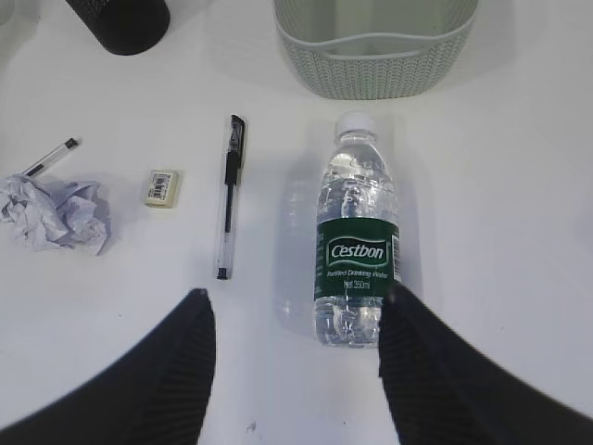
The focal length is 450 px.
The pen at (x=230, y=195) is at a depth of 0.392m.
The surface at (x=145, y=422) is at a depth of 0.069m.
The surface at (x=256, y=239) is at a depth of 0.379m.
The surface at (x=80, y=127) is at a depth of 0.446m.
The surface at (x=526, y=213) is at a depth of 0.353m.
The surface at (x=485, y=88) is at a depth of 0.395m.
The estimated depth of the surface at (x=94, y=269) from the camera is 0.392m.
